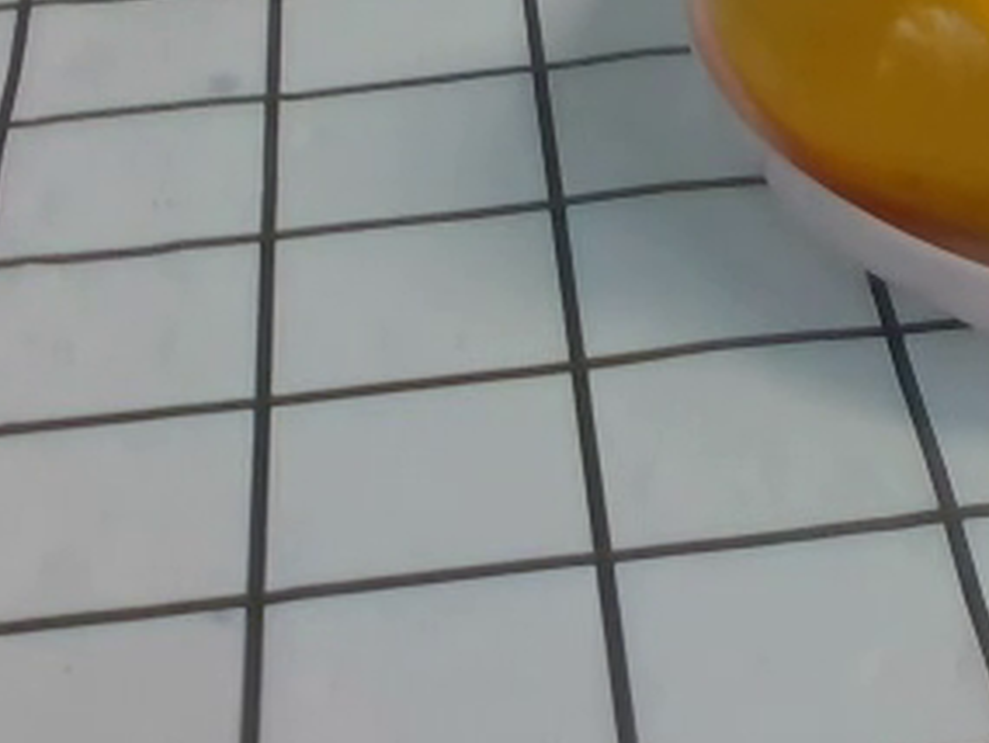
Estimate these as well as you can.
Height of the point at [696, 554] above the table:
0.000 meters
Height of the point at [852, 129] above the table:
0.030 meters
